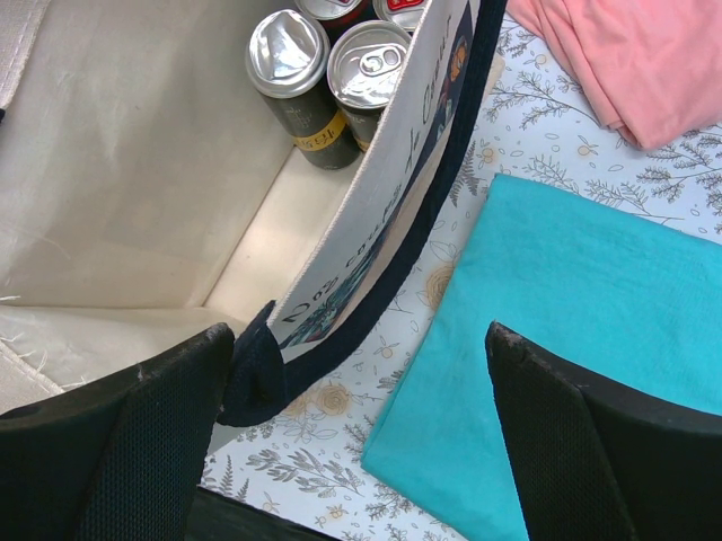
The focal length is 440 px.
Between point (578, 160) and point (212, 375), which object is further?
point (578, 160)

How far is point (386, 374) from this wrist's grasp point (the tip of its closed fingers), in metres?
0.248

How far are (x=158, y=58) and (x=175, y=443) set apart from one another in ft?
0.793

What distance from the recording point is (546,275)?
1.110 ft

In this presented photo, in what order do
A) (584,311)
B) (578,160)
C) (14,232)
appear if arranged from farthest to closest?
(578,160), (584,311), (14,232)

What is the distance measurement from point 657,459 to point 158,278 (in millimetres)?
345

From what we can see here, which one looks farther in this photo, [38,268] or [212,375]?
[38,268]

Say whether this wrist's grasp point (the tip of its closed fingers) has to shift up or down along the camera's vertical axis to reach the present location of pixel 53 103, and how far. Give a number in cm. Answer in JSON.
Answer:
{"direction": "up", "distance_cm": 10.4}

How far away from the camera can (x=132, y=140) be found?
264 mm

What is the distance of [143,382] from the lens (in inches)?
3.60

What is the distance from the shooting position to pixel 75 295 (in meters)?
0.270

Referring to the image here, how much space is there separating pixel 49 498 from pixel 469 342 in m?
0.315

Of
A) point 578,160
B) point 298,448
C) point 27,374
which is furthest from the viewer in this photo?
point 298,448

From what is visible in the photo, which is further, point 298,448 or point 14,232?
point 298,448

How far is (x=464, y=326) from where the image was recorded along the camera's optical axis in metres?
0.351

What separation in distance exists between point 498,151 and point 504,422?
0.308 meters

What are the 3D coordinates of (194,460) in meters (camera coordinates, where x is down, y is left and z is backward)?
(0.048, 0.043, -0.114)

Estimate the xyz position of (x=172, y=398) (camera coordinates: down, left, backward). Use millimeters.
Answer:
(28, 43, -100)

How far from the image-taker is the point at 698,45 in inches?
13.30

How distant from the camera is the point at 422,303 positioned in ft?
1.267

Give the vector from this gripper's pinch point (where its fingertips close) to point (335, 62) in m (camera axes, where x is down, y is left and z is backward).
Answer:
(-0.145, 0.014, -0.112)

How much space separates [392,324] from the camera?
389 mm

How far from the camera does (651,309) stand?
320 millimetres

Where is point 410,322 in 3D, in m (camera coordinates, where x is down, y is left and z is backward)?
(0.041, -0.042, -0.387)

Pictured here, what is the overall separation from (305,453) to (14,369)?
0.846 feet

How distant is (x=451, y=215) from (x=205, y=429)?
0.307 m

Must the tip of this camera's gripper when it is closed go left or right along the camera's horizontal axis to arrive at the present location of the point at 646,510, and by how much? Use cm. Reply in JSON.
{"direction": "right", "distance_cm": 4.4}
